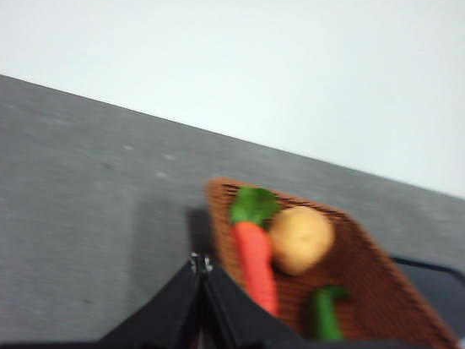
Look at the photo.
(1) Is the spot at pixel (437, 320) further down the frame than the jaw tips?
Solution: Yes
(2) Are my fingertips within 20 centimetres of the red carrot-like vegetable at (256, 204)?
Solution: No
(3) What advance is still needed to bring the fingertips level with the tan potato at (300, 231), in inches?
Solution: Approximately 8.5 inches
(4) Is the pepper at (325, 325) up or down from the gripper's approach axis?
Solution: Down
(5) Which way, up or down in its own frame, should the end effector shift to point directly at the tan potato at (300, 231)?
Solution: Down
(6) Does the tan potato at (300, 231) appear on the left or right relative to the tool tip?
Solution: Right
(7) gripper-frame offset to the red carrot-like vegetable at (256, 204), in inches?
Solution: 2.2 inches to the right; 3.2 inches down; 9.8 inches forward
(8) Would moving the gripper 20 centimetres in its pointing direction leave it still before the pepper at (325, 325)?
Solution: No
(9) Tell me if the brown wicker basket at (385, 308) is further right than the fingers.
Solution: Yes
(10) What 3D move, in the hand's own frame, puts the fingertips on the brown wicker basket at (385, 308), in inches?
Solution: 6.7 inches to the right; 6.1 inches down; 7.1 inches forward
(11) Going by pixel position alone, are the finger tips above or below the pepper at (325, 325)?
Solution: Above
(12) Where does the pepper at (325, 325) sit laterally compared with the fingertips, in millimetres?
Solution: 96 millimetres to the right
